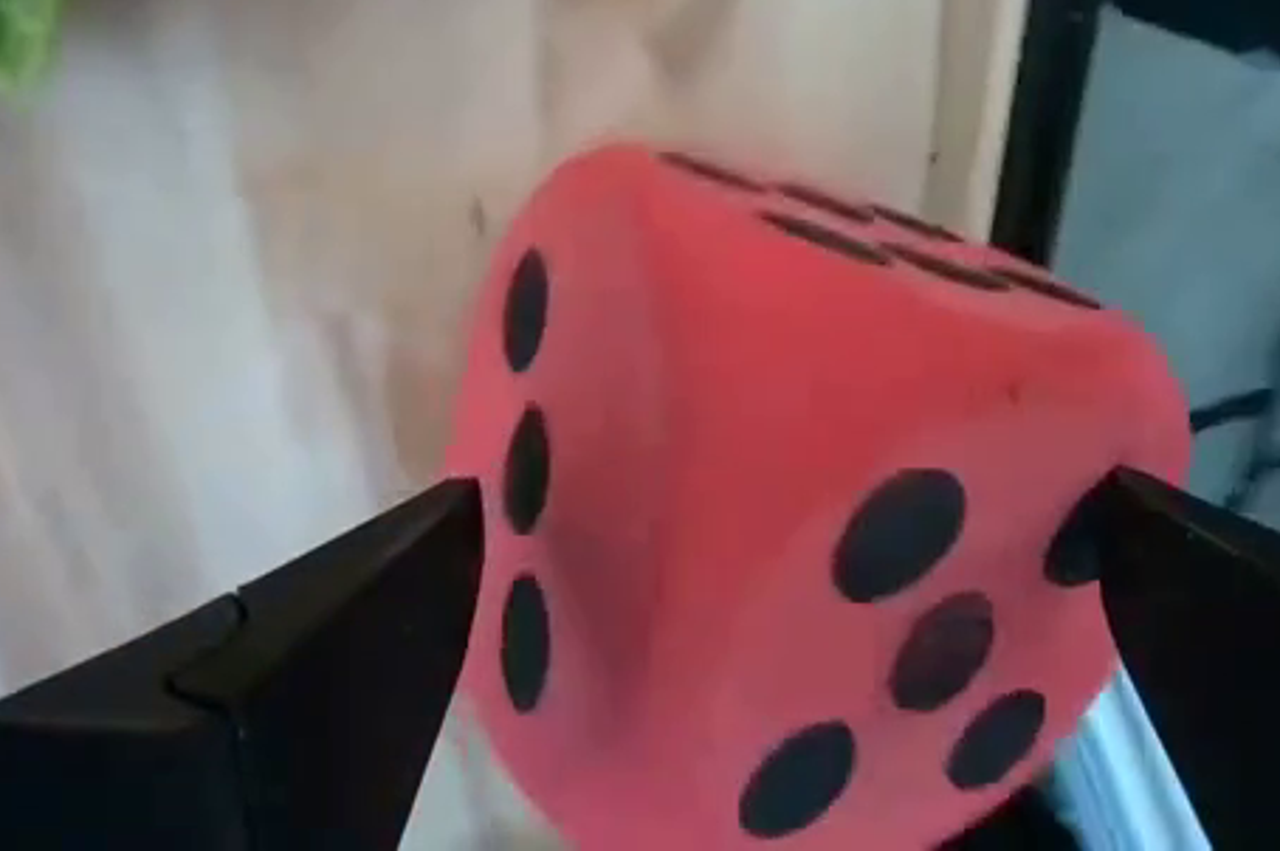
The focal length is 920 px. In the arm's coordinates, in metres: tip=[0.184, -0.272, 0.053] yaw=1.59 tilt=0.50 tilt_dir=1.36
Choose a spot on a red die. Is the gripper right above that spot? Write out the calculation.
Red die: at (807, 514)
Spot straight below the gripper: (785, 510)
Error right in the image ≈ -0.010 m (measured parallel to the ground, though from here the point appears right of the landing spot)
Error up in the image ≈ 0.015 m
Image right, in the arm's axes = (cos(yaw), sin(yaw)) = (cos(1.59), sin(1.59)) = (-0.019, 1.000)
Image up, in the arm's axes = (-sin(yaw), cos(yaw)) = (-1.000, -0.019)
Move = error right × image right + error up × image up = -0.010 × (-0.019, 1.000) + 0.015 × (-1.000, -0.019) = (-0.015, -0.010) m
Goal = tip + move = (0.184, -0.272) + (-0.015, -0.010) = (0.169, -0.282) m
Length of the move = √((-0.015)² + (-0.010)²) = 0.018 m
Lined up (within 0.02 m)? 0.018 < 0.02, so yes
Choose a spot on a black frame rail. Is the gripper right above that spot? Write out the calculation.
Black frame rail: at (1050, 7)
Spot straight below the gripper: (785, 510)
Error right in the image ≈ 0.098 m
Error up in the image ≈ 0.047 m
Image right, in the arm's axes = (cos(yaw), sin(yaw)) = (cos(1.59), sin(1.59)) = (-0.019, 1.000)
Image up, in the arm's axes = (-sin(yaw), cos(yaw)) = (-1.000, -0.019)
Move = error right × image right + error up × image up = 0.098 × (-0.019, 1.000) + 0.047 × (-1.000, -0.019) = (-0.049, 0.097) m
Goal = tip + move = (0.184, -0.272) + (-0.049, 0.097) = (0.135, -0.175) m
Length of the move = √((-0.049)² + 0.097²) = 0.109 m
Lined up (within 0.02 m)? 0.109 ≥ 0.02, so no
